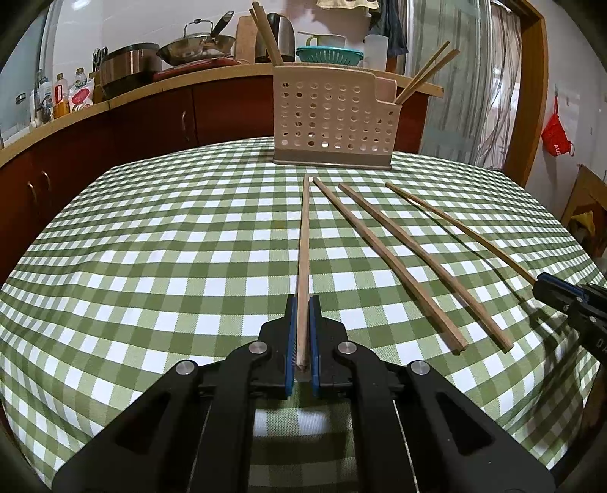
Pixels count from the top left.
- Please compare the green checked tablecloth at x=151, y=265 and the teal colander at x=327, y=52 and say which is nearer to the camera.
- the green checked tablecloth
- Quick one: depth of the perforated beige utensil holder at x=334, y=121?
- roughly 28.7 cm
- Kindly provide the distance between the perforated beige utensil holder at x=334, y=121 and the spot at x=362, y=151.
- roughly 6.3 cm
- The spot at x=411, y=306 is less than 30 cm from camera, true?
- yes
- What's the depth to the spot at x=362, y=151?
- roughly 31.6 cm
